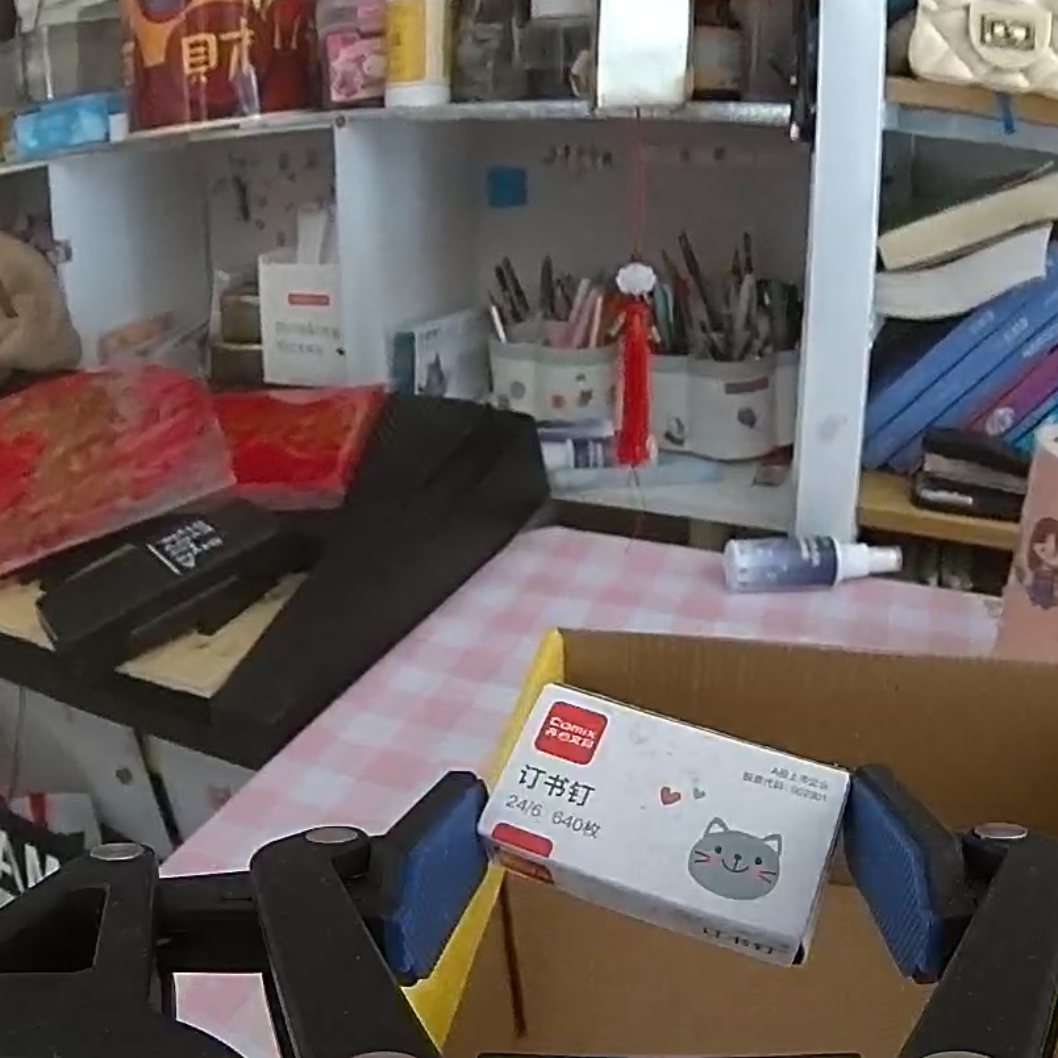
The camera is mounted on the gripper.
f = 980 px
Query: camera to the small white box at pixel (x=666, y=823) distance pls
Roughly is fine.
Result: 134mm.
Query: How long do you think the small white box at pixel (x=666, y=823) is? Roughly is fine.
Result: 48mm.
